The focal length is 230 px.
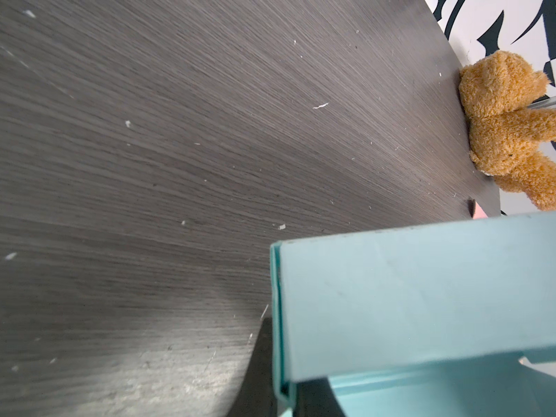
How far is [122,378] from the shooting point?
0.12m

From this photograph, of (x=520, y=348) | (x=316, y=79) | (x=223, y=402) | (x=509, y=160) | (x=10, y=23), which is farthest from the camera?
(x=509, y=160)

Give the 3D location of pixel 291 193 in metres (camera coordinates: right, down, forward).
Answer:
(0.011, -0.012, 0.189)

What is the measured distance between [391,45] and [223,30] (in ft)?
0.86

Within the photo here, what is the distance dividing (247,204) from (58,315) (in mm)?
107

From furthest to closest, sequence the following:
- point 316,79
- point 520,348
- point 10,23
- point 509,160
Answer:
point 509,160, point 316,79, point 10,23, point 520,348

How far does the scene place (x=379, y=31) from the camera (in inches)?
11.56

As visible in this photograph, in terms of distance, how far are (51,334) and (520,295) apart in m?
0.18

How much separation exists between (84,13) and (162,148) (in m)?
0.07

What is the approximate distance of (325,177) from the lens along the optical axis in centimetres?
21.5

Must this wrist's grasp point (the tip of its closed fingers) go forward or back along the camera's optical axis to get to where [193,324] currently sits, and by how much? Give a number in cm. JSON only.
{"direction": "forward", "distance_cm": 4.4}

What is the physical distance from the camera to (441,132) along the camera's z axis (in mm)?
396

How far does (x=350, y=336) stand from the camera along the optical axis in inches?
2.57

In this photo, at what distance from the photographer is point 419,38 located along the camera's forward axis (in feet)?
1.22

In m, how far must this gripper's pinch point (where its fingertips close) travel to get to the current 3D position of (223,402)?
0.09

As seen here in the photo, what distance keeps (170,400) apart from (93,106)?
0.15 metres

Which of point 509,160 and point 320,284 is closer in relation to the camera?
point 320,284

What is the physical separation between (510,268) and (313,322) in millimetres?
68

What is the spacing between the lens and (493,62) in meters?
0.38

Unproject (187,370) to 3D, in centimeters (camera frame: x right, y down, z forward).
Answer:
(-5.1, 8.5, 13.7)

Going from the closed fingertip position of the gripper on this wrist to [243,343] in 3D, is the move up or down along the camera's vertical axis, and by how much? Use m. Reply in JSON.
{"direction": "down", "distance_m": 0.036}

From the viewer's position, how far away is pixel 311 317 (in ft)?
0.23

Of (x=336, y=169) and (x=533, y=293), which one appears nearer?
(x=533, y=293)

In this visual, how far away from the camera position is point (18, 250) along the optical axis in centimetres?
10.1

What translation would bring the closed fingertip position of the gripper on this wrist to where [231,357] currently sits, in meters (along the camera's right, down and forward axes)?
(-0.030, 0.041, 0.056)

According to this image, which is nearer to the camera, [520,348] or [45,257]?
[520,348]

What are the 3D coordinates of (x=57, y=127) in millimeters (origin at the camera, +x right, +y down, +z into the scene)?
(-103, -36, 110)
